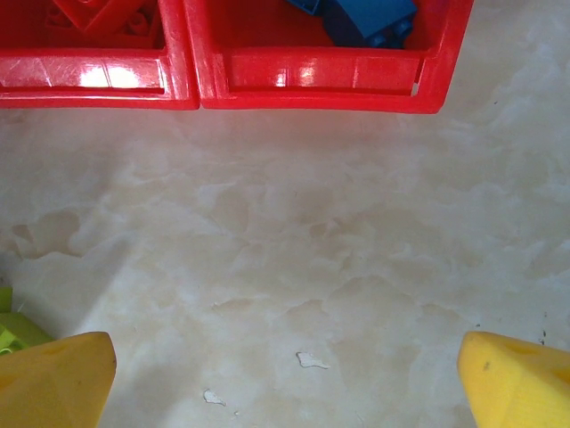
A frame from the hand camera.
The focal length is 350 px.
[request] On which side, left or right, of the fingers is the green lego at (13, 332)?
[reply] Left
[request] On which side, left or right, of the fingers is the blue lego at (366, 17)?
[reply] Right
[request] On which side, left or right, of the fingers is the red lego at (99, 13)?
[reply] Left
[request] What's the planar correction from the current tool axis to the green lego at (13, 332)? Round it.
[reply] Left 0.13 m; down 0.05 m
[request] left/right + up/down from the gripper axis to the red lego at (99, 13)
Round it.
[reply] Left 0.09 m; up 0.09 m
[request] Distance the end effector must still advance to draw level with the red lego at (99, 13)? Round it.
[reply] 0.13 m
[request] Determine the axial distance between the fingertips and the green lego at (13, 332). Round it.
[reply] 0.06 m
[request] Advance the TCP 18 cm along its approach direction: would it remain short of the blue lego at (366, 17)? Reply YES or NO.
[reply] NO
